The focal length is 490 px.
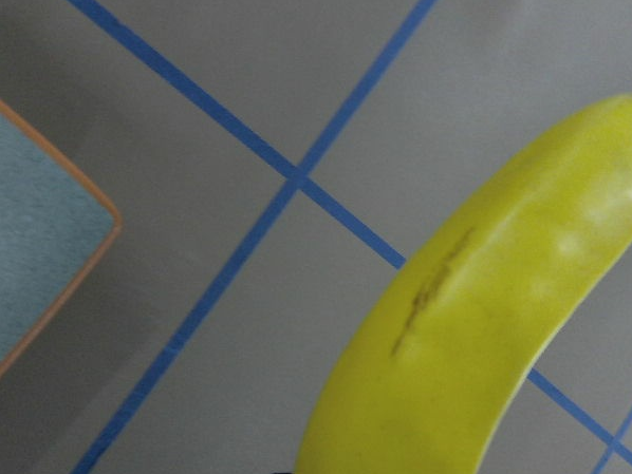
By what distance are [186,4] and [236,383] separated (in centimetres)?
24.2

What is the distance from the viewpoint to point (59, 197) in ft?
0.743

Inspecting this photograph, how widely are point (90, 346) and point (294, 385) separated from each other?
137mm

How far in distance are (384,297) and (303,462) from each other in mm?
45

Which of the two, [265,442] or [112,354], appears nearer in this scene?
[112,354]

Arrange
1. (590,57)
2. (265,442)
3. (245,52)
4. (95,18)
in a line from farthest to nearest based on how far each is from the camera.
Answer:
1. (590,57)
2. (265,442)
3. (245,52)
4. (95,18)

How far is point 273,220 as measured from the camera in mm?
325

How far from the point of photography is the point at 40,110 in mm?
272

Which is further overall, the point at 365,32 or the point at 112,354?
the point at 365,32

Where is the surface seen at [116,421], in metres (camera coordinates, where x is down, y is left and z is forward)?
(0.117, 0.126, 0.312)

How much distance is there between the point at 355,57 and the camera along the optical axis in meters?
0.326

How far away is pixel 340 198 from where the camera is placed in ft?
1.110

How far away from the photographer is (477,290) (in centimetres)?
11.4

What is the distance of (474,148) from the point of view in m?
0.367

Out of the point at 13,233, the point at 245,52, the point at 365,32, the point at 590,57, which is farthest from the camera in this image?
the point at 590,57

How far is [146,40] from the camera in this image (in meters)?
0.284

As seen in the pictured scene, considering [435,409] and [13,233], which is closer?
[435,409]

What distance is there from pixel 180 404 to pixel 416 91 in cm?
26.8

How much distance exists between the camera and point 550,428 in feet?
1.440

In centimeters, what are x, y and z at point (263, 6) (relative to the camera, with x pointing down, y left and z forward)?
(-14.2, 3.2, 30.2)

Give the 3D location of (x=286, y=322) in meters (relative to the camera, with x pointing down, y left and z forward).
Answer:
(0.059, 0.020, 0.340)

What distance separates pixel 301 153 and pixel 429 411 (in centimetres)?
23.6

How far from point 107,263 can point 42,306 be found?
64mm
